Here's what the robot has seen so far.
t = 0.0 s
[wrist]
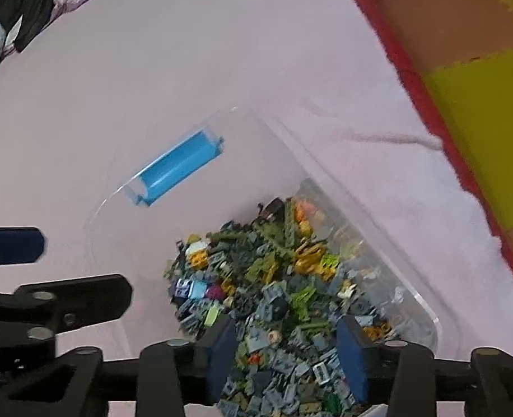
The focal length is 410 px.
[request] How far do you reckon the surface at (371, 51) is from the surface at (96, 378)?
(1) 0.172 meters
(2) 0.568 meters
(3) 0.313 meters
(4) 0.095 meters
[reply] 2
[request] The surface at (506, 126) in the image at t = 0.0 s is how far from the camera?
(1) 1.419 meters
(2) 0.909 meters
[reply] 2
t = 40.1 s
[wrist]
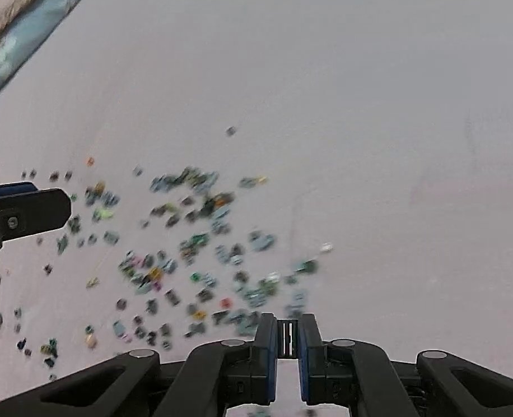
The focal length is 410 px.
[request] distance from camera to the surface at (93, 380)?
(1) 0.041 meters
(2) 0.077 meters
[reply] 2
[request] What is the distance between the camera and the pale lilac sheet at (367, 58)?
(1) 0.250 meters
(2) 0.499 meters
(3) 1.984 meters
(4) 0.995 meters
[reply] 2
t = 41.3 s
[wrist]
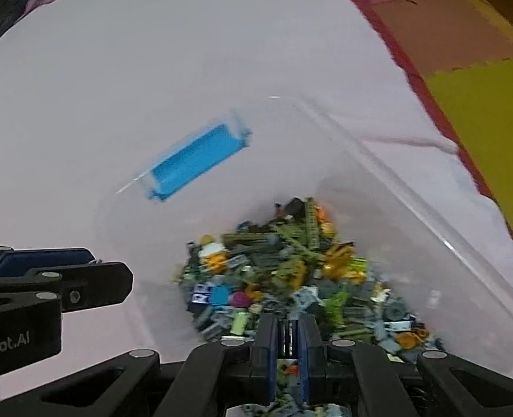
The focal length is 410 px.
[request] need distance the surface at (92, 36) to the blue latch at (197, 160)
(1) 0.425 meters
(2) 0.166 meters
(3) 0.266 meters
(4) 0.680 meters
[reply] 4
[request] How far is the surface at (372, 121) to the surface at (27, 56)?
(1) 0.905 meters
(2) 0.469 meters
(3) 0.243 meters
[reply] 1
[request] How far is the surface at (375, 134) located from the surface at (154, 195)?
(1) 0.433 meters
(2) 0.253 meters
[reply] 2
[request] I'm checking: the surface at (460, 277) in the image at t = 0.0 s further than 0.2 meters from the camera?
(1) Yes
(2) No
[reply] 1
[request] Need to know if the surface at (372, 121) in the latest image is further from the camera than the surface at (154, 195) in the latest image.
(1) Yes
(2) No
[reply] 1
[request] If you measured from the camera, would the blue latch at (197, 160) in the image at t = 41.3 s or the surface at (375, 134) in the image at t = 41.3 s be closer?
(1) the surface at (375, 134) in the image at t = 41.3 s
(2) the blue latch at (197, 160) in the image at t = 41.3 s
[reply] 2
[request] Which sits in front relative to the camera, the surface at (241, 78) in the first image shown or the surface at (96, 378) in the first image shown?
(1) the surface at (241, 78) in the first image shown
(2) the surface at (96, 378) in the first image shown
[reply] 2
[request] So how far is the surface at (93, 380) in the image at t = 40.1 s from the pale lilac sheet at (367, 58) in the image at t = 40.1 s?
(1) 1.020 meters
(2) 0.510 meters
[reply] 2
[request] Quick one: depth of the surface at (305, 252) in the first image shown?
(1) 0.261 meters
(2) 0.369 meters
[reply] 2
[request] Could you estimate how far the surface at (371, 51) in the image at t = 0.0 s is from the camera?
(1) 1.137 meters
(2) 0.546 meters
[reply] 2
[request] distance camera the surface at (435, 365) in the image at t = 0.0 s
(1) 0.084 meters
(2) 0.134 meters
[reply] 1
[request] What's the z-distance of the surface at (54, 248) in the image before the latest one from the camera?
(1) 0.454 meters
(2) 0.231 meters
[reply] 1
